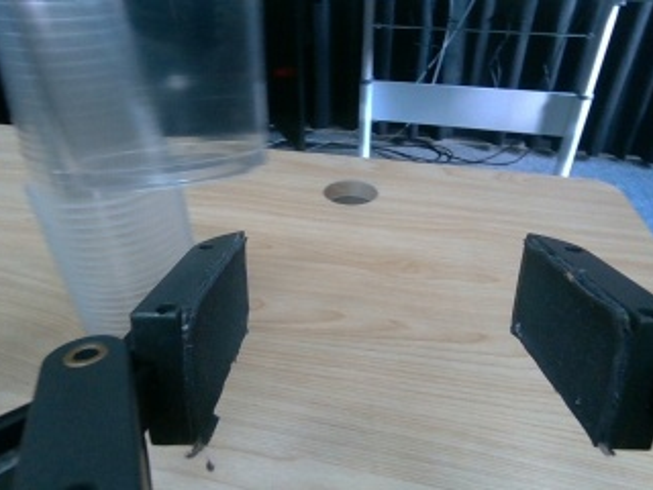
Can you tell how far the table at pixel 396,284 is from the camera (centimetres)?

Depth: 29.6 cm.

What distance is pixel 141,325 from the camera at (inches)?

Roughly 2.7 in.

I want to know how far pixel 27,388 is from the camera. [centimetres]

That's 22.7 cm.

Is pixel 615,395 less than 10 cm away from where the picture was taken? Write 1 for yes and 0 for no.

1

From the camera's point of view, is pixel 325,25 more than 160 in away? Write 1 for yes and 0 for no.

0

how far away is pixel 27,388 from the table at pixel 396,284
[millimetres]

Close to 215 mm.

